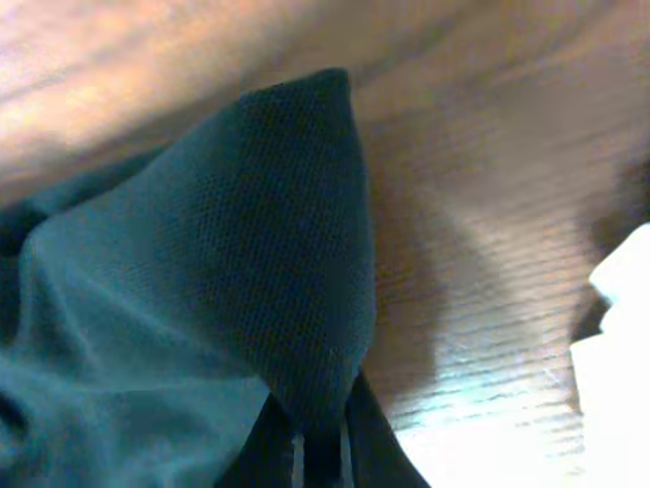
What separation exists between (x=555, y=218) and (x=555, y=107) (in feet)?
0.11

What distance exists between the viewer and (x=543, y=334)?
14.7cm

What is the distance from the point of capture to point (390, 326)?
6.23 inches

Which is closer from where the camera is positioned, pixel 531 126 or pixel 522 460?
pixel 531 126

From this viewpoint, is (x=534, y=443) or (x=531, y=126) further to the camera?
(x=534, y=443)

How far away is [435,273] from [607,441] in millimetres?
72

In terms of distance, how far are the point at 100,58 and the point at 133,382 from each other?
0.399ft

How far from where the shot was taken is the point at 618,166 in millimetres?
133

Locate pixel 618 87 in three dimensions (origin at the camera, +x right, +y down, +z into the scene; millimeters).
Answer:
(86, -46, 129)

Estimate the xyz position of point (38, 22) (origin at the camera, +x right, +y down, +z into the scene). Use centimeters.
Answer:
(-10.8, -8.3, 16.3)

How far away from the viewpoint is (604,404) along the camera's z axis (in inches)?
5.25

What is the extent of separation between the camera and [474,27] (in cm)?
13.3

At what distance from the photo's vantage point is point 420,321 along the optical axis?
0.511ft

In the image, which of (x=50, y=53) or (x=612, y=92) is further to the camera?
(x=50, y=53)

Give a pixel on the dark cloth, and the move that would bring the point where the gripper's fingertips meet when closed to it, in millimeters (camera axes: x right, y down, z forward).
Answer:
(259,271), offset (-13, -28, -1)

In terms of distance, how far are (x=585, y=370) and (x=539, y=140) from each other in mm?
74

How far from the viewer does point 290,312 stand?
3.58 inches

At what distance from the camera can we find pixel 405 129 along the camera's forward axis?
0.14 metres
